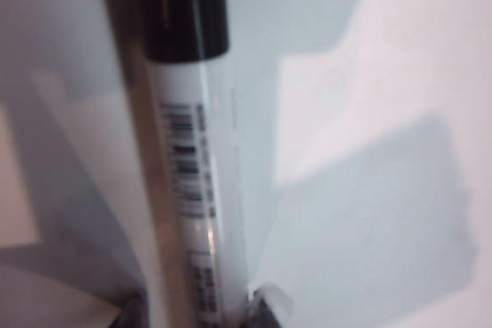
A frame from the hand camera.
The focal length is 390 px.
Operator: Relative to the claw's center line in the wrist camera, how far up or down is the black marker at (185, 149)?
A. up: 4.0 centimeters
B. down: 4.0 centimeters
Robot: A.
